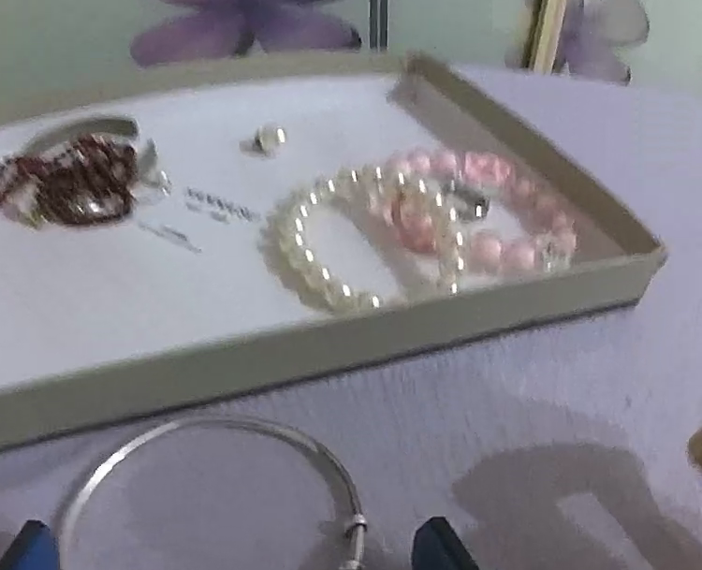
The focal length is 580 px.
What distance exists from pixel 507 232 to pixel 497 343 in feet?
0.215

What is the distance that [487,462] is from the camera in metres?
0.147

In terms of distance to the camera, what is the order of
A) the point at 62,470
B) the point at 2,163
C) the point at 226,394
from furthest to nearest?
1. the point at 2,163
2. the point at 226,394
3. the point at 62,470

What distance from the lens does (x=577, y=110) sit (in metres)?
0.372

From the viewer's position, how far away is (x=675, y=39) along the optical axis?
924 mm

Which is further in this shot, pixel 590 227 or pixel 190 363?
pixel 590 227

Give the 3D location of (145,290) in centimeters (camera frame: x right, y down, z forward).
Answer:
(-6.6, 0.1, 17.8)

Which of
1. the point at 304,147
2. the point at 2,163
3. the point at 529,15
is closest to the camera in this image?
the point at 2,163

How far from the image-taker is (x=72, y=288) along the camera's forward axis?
175 millimetres

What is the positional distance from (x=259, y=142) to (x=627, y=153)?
23.2 centimetres

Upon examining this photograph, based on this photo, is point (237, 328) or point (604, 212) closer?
point (237, 328)

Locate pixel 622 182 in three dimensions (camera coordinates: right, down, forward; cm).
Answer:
(15.4, -6.2, 29.6)

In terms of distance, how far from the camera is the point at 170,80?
270mm

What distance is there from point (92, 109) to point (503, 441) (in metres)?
0.239

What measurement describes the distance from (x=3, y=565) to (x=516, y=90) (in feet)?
1.300

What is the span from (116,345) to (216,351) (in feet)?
0.151

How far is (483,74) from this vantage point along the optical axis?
39.2 centimetres

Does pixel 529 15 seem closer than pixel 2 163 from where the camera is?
No

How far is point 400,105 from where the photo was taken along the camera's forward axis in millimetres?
316

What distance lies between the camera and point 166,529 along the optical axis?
0.393ft

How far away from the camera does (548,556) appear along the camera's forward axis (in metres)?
0.128

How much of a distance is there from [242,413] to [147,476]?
0.031 m

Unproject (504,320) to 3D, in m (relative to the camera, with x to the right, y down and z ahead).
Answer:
(0.048, 0.010, 0.175)
